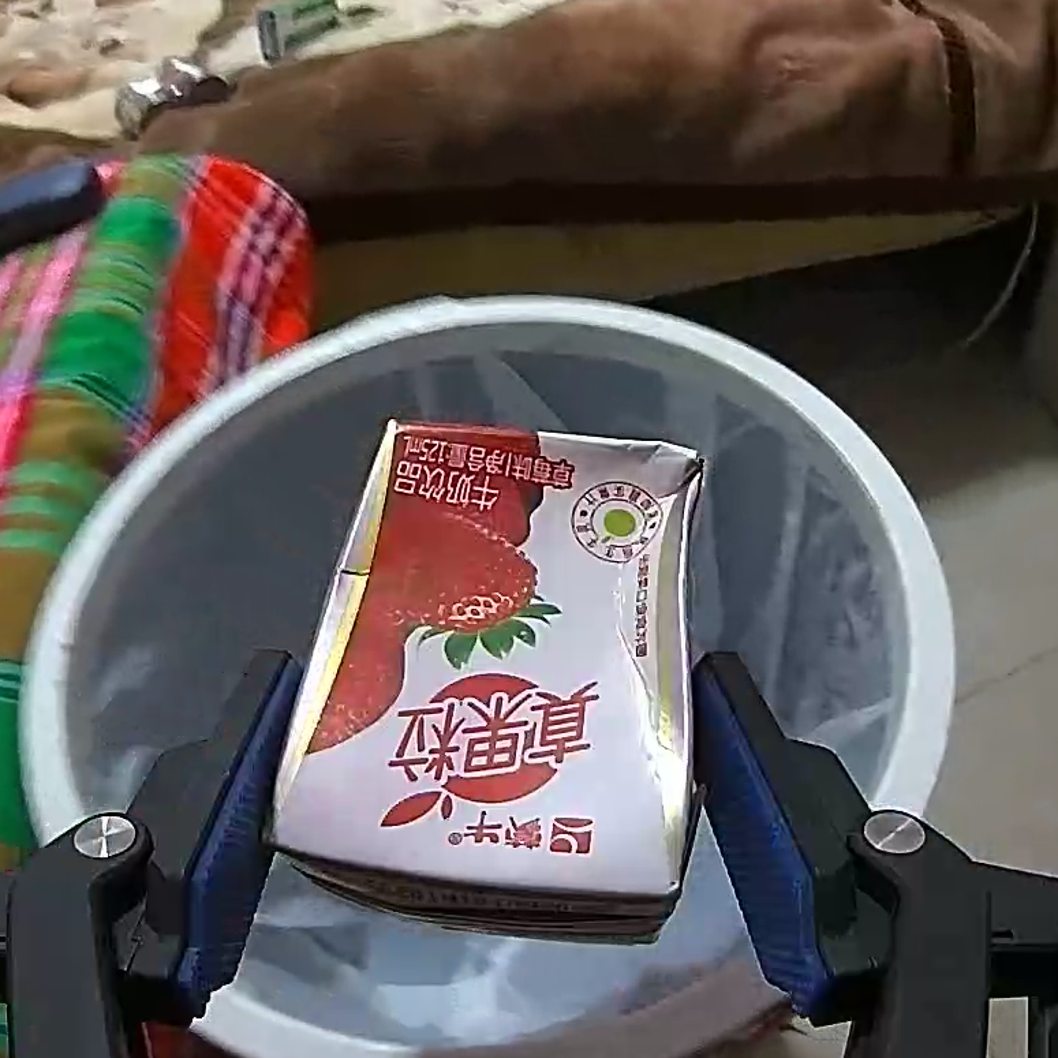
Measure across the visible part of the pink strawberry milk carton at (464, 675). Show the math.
True span: about 4.9 cm
Edges: (307, 662), (692, 696)
Span in pixels = sqrt((692 - 307)^2 + (696 - 662)^2) = 386 px
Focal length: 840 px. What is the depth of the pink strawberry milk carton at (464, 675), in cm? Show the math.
Depth = focal length * true span / span in pixels = 840 * 4.9 / 386 = 10.7 cm
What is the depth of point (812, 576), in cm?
24.3
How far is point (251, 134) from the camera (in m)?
0.621
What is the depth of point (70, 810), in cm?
16.8
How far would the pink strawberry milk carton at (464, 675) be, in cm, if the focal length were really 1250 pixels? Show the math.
Depth = focal length * true span / span in pixels = 1250 * 4.9 / 386 = 15.9 cm
